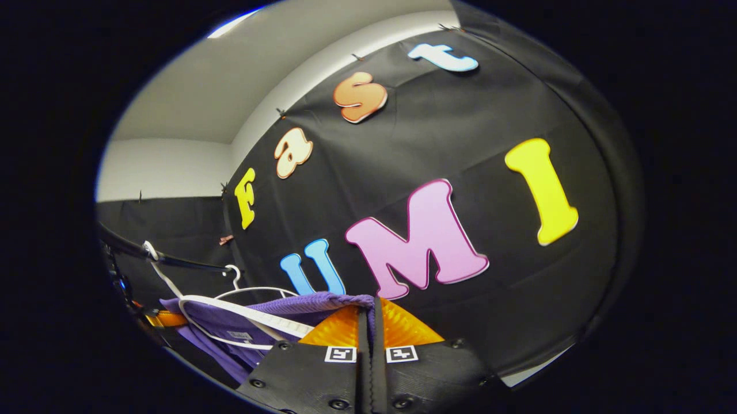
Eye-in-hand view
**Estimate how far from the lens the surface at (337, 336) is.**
8.2 cm.

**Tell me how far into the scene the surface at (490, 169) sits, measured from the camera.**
35.9 cm.

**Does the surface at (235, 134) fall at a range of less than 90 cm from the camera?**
Nope.

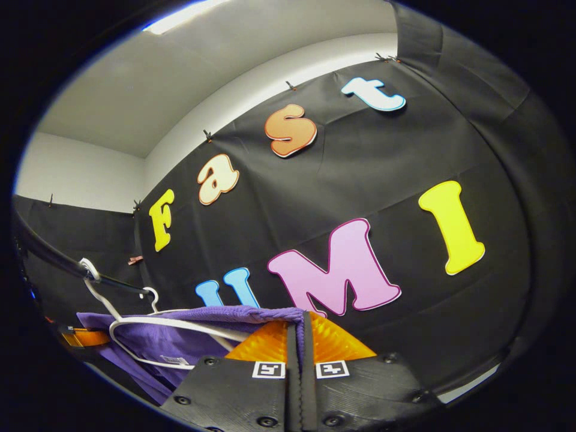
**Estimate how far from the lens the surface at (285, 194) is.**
60.0 cm.

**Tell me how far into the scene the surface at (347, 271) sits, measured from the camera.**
46.9 cm.

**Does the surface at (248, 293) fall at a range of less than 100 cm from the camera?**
Yep.

